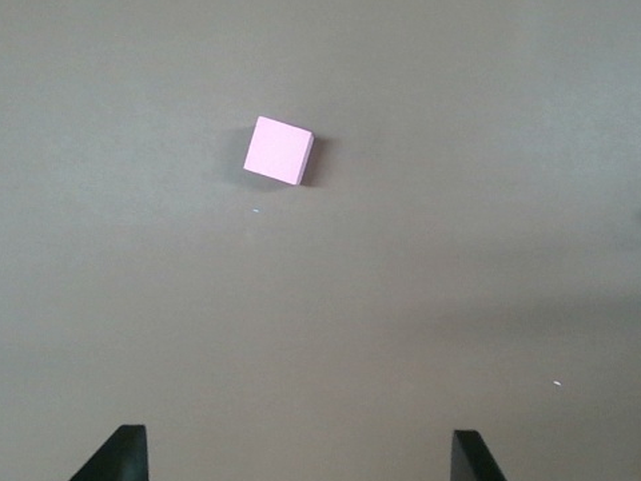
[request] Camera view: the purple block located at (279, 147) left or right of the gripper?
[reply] Left
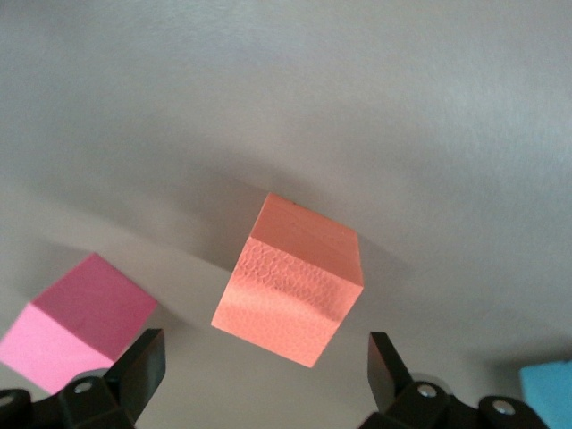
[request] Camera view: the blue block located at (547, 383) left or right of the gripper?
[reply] Right
